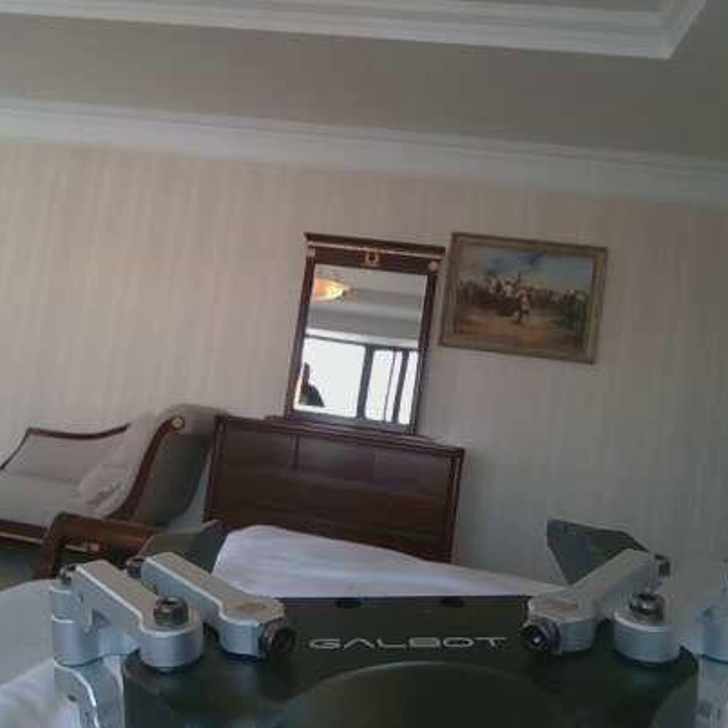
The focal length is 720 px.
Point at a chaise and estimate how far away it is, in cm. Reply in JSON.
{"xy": [133, 471], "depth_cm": 313.3}
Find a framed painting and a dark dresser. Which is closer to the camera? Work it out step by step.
Framed painting: pixel (522, 297), depth ≈ 371.5 cm
Dark dresser: pixel (330, 480), depth ≈ 327.4 cm
Depths: 327.4 < 371.5
Answer: dark dresser
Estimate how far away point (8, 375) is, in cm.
400.4
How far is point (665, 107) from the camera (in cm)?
316.8
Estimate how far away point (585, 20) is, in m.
2.772
